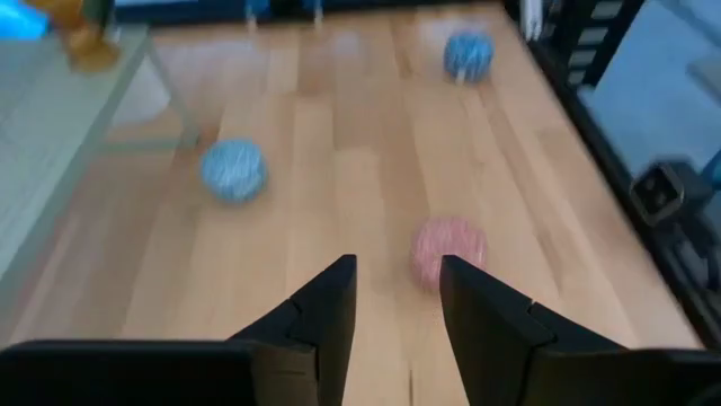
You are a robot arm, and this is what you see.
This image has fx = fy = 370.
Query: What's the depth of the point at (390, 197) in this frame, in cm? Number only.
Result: 37.5
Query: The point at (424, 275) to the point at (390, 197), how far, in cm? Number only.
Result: 9.8
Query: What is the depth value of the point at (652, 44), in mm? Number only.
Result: 1686
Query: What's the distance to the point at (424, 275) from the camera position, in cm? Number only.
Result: 30.7
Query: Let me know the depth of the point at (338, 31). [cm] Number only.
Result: 56.7
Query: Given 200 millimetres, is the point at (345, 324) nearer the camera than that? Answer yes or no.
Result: Yes.
